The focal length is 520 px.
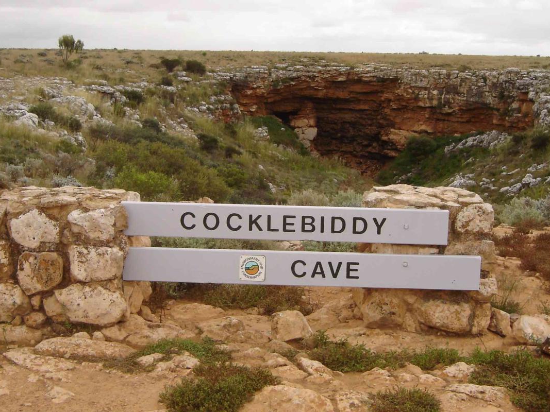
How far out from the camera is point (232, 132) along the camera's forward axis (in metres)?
25.2

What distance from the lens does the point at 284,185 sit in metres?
19.6

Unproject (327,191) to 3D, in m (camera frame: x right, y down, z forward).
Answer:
(1.87, -0.50, 18.66)

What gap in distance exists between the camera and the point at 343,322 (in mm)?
4908

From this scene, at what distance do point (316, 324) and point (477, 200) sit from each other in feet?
5.97

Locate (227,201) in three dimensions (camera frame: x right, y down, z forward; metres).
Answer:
(-1.01, -0.09, 11.02)

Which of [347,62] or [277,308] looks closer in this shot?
[277,308]

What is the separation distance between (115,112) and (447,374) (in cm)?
1826

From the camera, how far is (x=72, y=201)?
13.8 feet

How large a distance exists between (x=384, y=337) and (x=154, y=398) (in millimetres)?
2091

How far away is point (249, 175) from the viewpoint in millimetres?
18033

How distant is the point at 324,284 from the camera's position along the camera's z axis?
4493mm

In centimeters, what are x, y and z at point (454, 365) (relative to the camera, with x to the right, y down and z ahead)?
(125, 111, 365)

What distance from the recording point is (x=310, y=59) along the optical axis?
32.0 m

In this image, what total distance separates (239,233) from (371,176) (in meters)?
29.3

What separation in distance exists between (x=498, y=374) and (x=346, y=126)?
99.8 ft

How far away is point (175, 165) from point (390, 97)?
21.6m

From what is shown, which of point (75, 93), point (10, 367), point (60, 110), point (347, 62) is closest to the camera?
point (10, 367)

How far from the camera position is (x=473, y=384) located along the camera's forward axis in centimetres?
337

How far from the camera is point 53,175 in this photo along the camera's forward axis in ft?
33.3

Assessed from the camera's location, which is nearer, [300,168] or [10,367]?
[10,367]

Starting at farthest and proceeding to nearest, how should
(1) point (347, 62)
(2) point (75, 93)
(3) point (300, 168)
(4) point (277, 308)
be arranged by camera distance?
(1) point (347, 62) → (3) point (300, 168) → (2) point (75, 93) → (4) point (277, 308)
